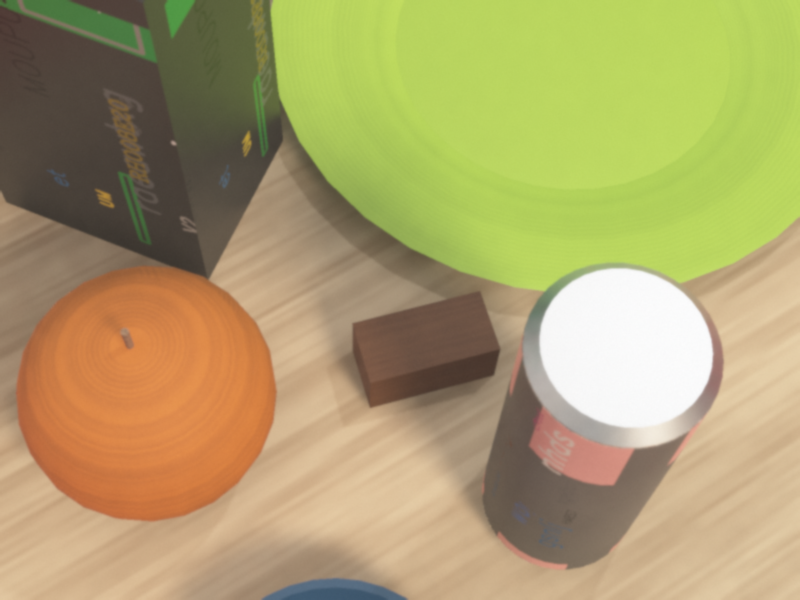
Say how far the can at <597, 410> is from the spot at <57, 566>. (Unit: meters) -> about 0.211 metres
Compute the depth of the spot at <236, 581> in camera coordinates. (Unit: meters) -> about 0.444 metres
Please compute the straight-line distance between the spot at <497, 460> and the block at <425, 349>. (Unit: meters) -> about 0.063 metres
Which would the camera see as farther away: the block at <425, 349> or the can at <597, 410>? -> the block
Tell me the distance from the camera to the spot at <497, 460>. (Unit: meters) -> about 0.408 metres
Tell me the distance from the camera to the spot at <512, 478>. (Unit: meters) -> about 0.396 metres
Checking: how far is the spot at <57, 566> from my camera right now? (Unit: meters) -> about 0.445 metres
